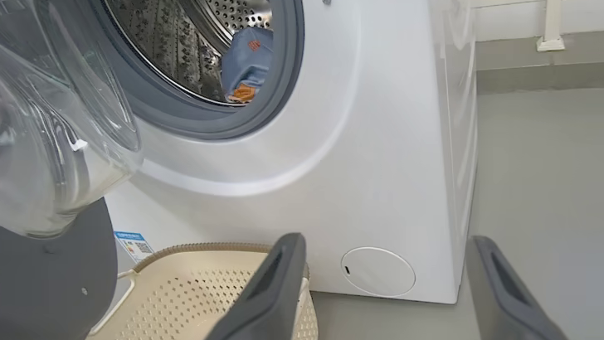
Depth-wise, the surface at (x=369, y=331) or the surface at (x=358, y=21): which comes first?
The surface at (x=358, y=21)
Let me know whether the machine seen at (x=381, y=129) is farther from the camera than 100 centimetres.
No
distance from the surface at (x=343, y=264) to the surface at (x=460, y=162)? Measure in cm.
20.8 centimetres
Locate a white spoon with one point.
White spoon not visible
